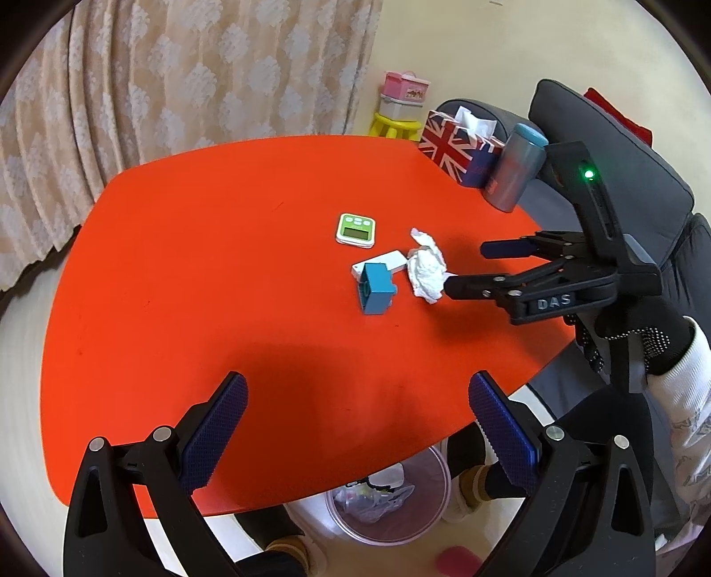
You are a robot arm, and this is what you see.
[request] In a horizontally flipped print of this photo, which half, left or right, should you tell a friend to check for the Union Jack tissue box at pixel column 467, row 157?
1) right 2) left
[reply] 2) left
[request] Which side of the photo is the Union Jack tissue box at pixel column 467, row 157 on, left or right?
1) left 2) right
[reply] 2) right
